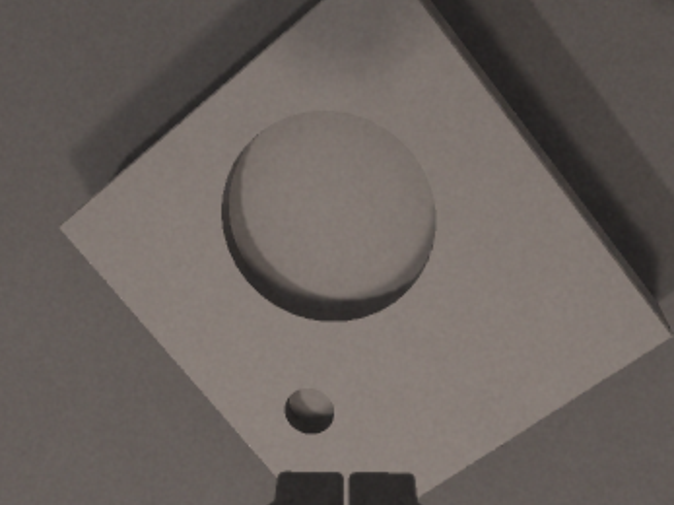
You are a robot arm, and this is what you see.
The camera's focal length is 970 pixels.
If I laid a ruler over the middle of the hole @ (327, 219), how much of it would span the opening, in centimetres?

5.2 cm.

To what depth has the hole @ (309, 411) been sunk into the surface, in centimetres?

0.6 cm.

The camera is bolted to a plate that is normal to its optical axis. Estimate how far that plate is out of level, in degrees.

18 degrees.

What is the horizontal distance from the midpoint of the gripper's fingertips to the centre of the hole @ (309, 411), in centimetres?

3.9 cm.

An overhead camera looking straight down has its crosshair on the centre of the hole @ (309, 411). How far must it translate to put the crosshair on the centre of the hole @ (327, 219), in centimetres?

5.1 cm.

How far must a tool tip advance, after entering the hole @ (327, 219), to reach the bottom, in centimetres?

0.7 cm.

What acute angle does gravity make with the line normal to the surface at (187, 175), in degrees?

0 degrees.

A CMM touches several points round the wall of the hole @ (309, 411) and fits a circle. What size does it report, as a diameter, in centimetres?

1.3 cm.

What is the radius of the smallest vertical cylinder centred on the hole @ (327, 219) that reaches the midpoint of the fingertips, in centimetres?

2.6 cm.

